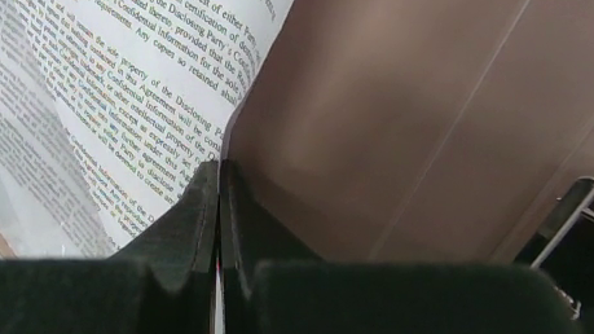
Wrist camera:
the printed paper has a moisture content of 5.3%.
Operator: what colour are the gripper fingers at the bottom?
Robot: black or very dark grey
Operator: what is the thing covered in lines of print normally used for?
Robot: it's normally used for reading.
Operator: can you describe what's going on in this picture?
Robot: a dark gripper at the bottom of the view is up against the edge of a page covered in printed text. a plain brown surface fills much of the right side, and a dark object with a shiny metal bar sits at the lower right.
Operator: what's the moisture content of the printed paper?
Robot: 5.3%
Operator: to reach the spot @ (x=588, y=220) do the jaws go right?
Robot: yes
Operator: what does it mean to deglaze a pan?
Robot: adding liquid to loosen the browned bits
